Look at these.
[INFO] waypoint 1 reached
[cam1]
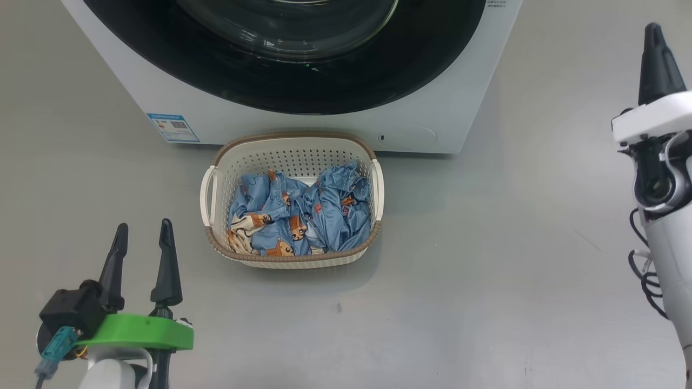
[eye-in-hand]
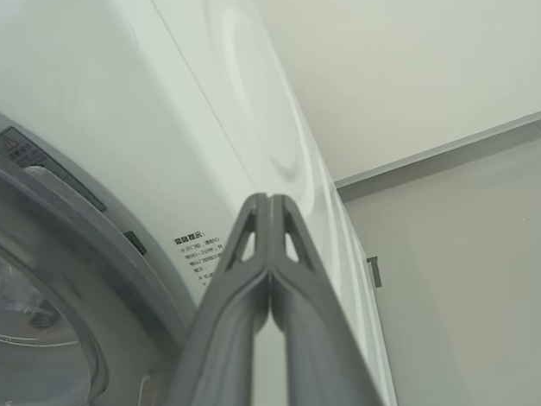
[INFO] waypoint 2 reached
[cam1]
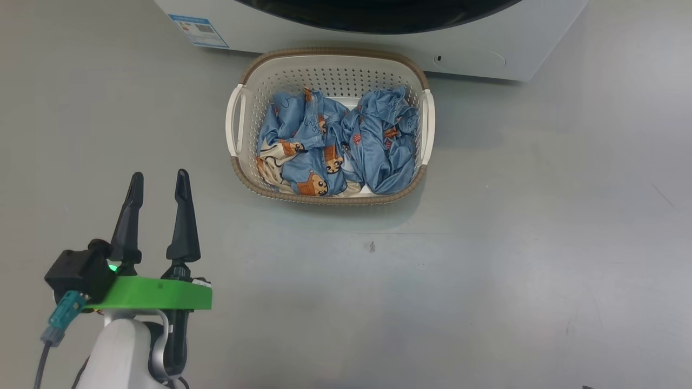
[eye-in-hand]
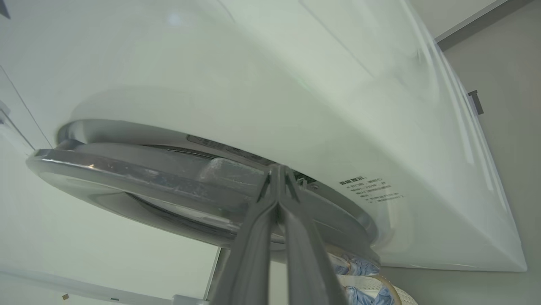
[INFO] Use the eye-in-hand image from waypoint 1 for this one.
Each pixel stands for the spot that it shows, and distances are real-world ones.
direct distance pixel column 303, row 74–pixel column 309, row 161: 300 millimeters.
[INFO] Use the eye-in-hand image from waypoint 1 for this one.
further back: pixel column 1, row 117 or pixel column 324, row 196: Pixel column 324, row 196.
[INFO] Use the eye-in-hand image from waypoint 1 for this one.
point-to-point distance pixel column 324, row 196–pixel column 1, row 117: 449 millimeters.
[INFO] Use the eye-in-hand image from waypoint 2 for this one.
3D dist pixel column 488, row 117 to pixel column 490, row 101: 53 millimeters.
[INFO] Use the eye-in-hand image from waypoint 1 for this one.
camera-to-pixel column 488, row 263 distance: 721 millimeters.
